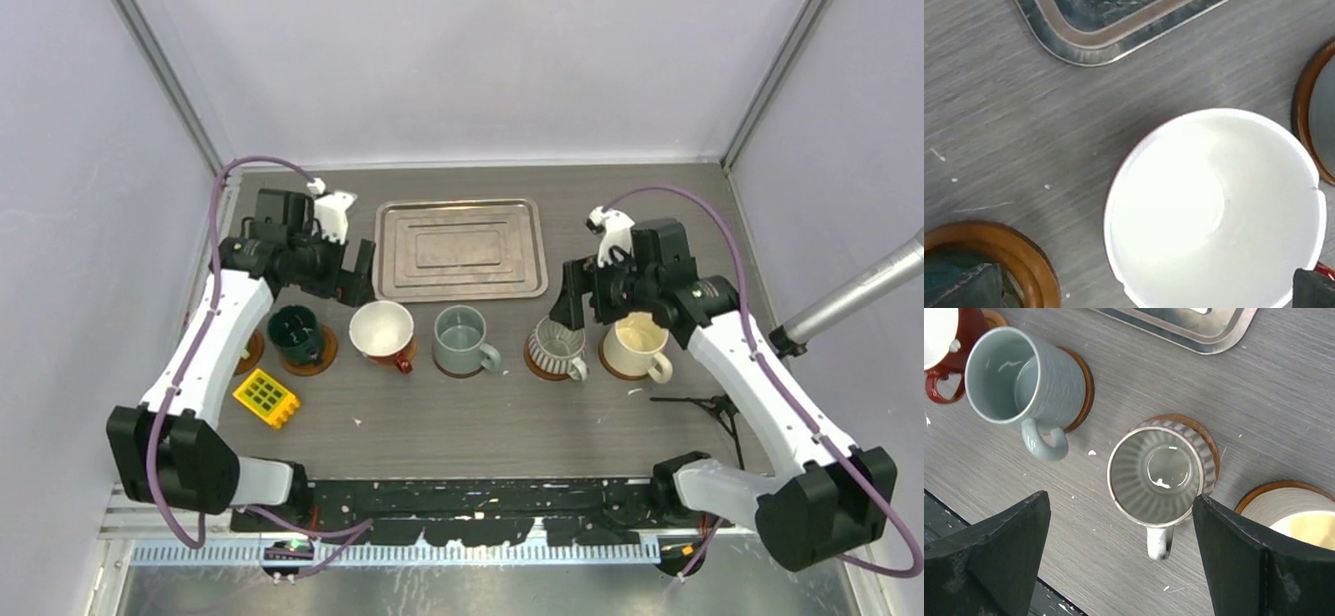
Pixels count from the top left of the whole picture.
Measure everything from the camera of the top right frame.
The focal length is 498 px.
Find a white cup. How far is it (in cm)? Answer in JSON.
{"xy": [1216, 217], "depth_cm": 31.0}
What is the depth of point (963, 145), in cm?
30.0
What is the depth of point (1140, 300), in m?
0.240
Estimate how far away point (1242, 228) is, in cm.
28.7
